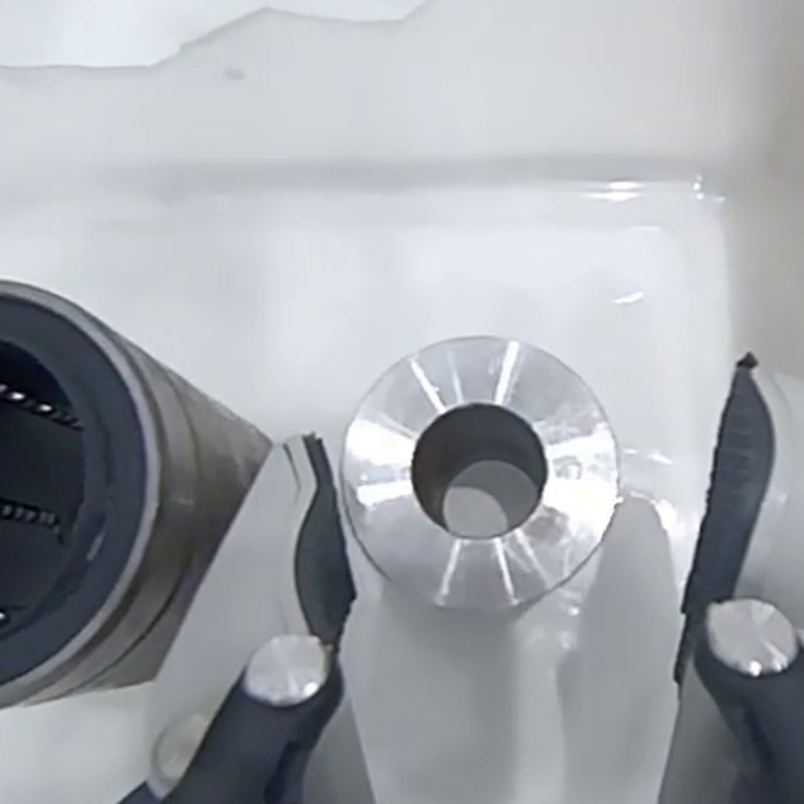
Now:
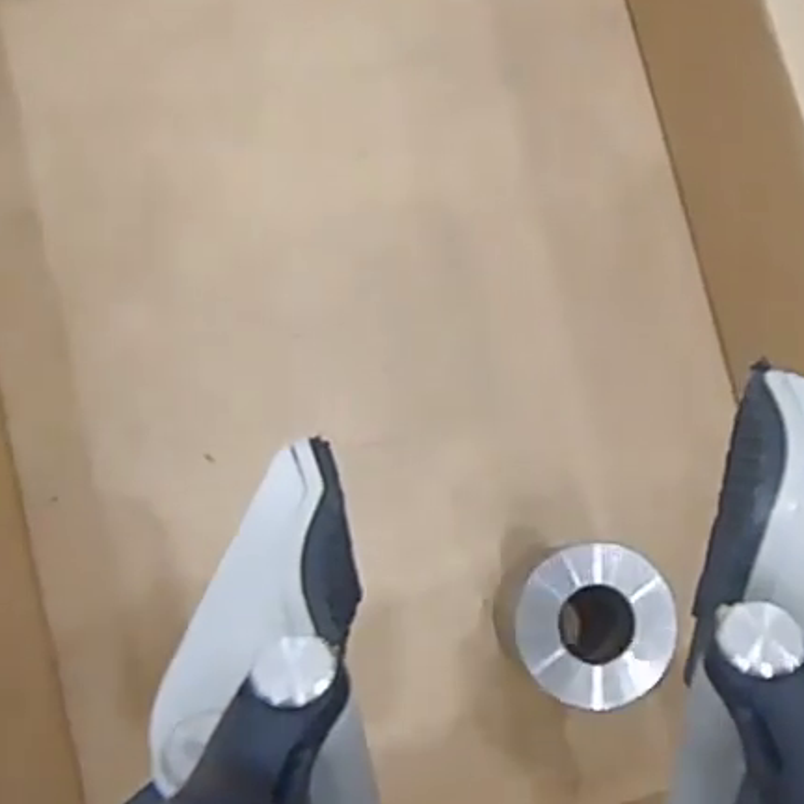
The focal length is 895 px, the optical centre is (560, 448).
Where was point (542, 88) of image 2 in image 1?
out of view
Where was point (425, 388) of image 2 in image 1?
out of view
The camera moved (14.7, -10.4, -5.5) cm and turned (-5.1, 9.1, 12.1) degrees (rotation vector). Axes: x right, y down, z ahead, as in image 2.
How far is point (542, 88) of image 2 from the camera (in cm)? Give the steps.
In image 1: out of view, so can't triangulate
Depth by eye ≈ 27.1 cm
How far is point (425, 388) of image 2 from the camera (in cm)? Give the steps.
In image 1: out of view, so can't triangulate
Depth by eye ≈ 25.6 cm
